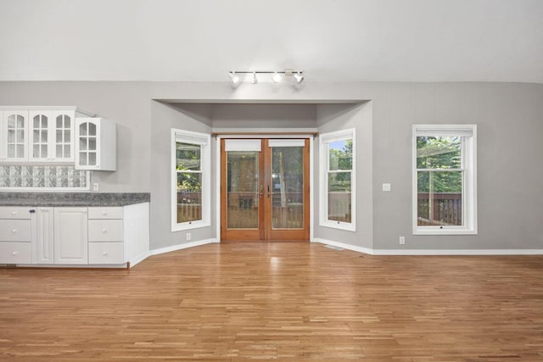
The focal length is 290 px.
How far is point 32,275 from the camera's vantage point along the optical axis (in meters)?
3.66

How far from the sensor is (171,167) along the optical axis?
492 cm

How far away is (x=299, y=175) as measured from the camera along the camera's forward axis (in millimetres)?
5766

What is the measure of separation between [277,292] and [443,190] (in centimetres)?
339

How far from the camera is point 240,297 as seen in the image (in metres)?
2.96

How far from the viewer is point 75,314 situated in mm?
2582

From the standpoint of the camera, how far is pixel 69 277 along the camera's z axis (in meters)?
3.57

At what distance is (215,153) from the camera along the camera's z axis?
568 cm

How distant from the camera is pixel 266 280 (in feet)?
11.4

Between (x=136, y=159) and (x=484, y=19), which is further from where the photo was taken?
(x=136, y=159)

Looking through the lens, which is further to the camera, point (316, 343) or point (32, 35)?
point (32, 35)

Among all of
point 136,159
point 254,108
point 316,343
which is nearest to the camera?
point 316,343

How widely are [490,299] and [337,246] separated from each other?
8.18 feet

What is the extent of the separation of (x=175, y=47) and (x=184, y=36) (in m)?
0.26

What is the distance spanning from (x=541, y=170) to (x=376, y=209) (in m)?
2.69

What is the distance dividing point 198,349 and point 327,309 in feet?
3.93

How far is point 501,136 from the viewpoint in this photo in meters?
4.62

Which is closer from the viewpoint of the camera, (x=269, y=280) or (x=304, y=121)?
(x=269, y=280)

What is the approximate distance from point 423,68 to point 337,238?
306cm

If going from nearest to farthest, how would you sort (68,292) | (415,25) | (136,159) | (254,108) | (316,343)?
(316,343) → (68,292) → (415,25) → (136,159) → (254,108)

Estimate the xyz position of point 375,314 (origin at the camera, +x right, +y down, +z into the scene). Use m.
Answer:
(0.92, 1.18, 2.58)

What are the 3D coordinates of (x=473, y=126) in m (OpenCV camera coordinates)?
(3.18, -0.86, 4.62)

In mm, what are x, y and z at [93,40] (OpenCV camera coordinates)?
(-2364, -1873, 3885)
